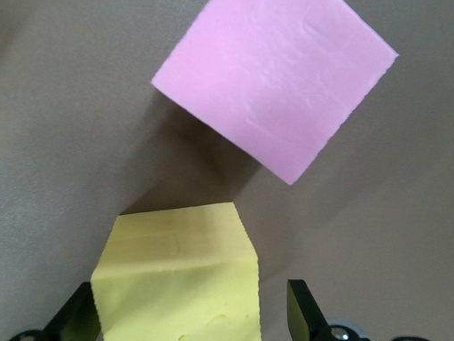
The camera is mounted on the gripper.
(1) Are my finger tips less than 2 cm off from the yellow block near 175,305? Yes or no?
Solution: No
